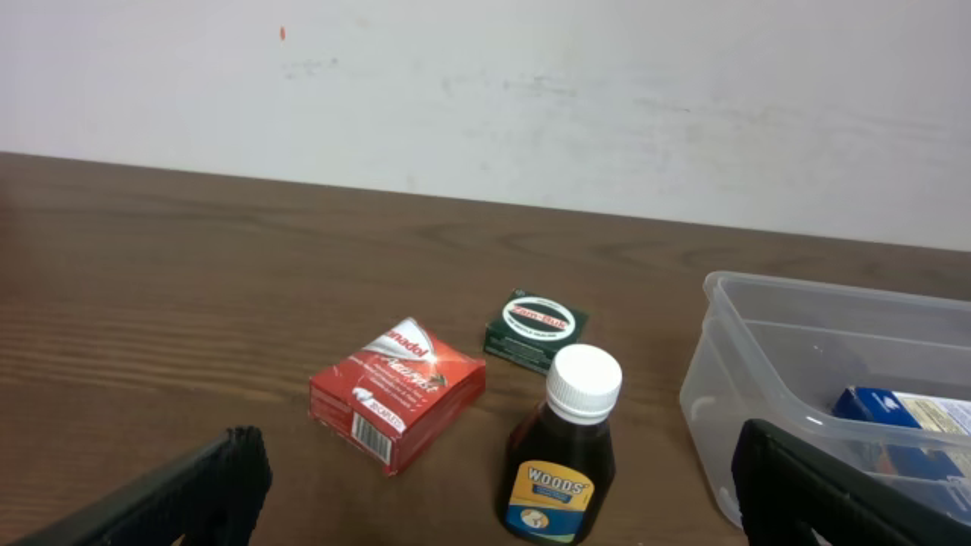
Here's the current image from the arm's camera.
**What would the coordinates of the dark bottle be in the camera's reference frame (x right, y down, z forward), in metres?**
(0.030, 0.091, 0.222)

